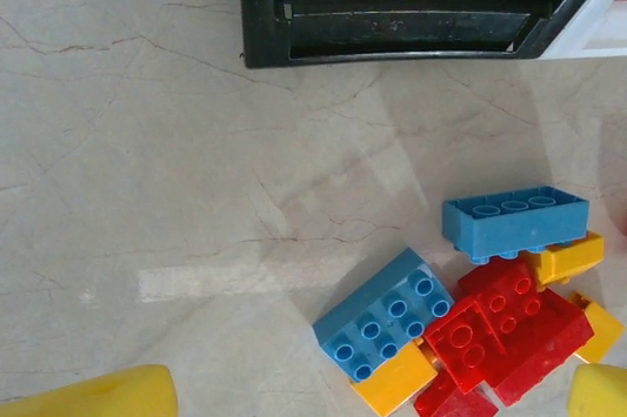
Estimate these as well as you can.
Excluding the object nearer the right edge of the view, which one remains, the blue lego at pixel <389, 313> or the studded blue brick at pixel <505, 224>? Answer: the blue lego
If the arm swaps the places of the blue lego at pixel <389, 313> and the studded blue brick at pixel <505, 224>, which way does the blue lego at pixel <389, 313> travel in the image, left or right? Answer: right
